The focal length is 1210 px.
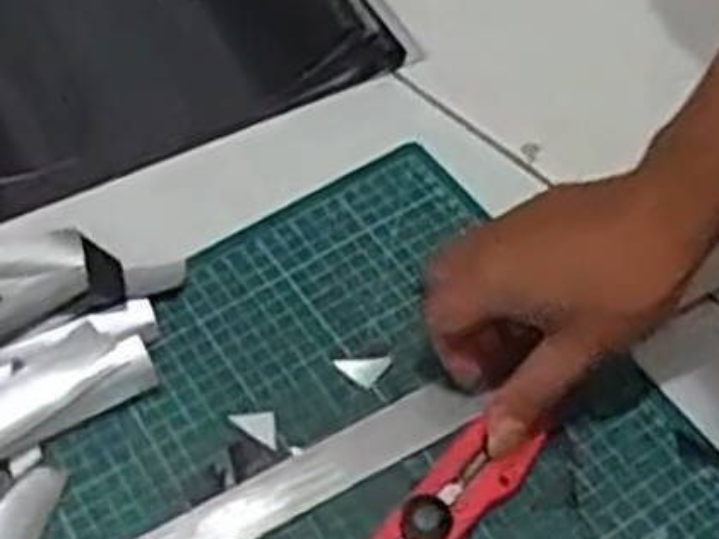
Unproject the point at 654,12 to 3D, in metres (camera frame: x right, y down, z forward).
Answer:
(0.184, -0.160, 0.752)

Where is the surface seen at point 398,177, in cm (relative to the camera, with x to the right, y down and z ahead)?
(2.1, -5.0, 65.1)

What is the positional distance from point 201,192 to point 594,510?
299mm

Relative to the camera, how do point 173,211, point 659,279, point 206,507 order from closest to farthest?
point 659,279
point 206,507
point 173,211

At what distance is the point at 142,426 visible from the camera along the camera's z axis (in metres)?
0.57

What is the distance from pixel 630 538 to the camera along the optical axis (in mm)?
528

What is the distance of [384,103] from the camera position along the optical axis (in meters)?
0.71

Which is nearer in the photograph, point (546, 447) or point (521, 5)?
point (546, 447)

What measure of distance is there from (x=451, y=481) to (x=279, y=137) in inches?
10.01

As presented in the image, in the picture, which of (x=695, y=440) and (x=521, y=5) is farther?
(x=521, y=5)

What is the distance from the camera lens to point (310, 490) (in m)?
0.55

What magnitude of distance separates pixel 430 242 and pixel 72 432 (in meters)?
0.20

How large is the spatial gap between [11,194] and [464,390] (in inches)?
10.98

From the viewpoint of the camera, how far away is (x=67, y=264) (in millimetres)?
635

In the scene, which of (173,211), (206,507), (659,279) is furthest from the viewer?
(173,211)

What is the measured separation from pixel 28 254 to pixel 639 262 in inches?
12.90

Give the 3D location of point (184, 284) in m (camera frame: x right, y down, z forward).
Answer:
(-0.089, 0.008, 0.617)

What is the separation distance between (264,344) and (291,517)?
0.304ft

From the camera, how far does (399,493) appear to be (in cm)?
54.7

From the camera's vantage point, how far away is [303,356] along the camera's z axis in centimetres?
58.9

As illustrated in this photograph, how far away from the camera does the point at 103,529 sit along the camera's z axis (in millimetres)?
545

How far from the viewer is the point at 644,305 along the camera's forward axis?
491mm

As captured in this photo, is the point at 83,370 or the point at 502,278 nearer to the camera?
the point at 502,278
